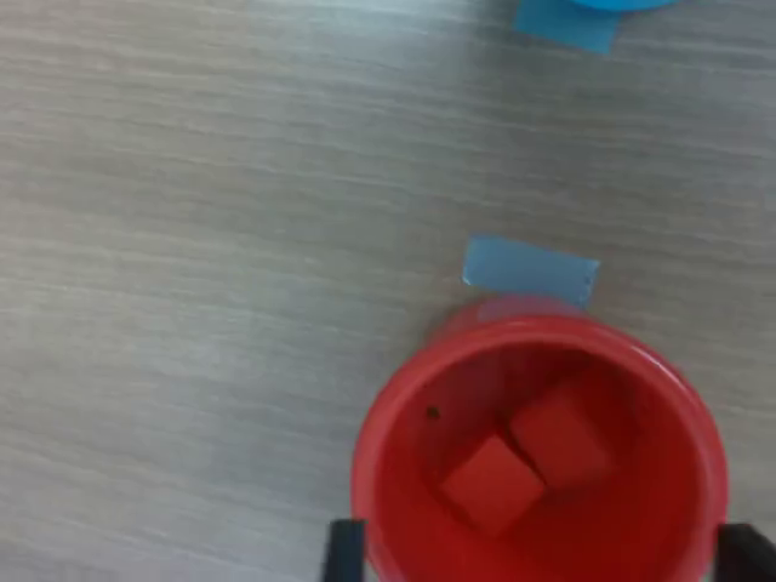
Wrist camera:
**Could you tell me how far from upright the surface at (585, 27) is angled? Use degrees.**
90

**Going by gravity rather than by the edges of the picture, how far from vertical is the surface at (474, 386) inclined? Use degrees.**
86

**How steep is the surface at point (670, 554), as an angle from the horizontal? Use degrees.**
83

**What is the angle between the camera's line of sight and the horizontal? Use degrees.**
77

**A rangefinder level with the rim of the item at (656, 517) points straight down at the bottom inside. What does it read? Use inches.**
2.7

